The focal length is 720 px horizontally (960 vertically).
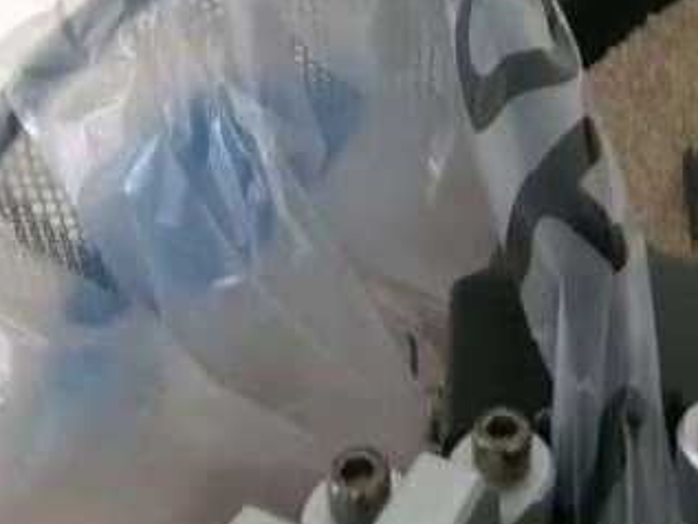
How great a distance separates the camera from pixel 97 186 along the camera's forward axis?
0.200 meters

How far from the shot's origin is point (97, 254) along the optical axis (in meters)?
0.204

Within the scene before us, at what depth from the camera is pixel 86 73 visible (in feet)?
0.639

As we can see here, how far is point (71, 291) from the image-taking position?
0.207 meters

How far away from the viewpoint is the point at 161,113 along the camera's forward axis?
19.0cm

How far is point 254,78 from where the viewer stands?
17.5cm
